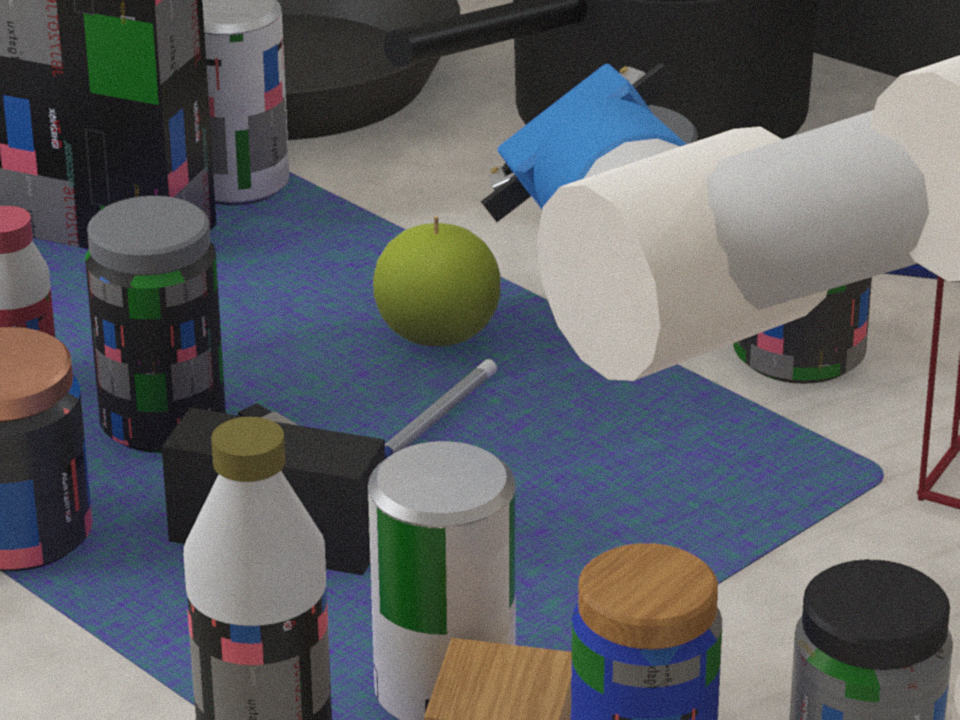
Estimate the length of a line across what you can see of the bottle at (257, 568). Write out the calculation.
True span: about 5.9 cm
Opposite edges: (185, 572), (325, 566)
Apparent span = sqrt((325 - 185)^2 + (572 - 566)^2) = 140 px
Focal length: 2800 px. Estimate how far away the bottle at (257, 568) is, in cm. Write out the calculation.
Distance = focal length * true span / apparent span = 2800 * 5.9 / 140 = 118.0 cm
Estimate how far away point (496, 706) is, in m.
1.22
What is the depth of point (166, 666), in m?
1.34
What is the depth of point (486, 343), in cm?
159.1
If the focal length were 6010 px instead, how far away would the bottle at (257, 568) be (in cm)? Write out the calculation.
Distance = focal length * true span / apparent span = 6010 * 5.9 / 140 = 253.3 cm
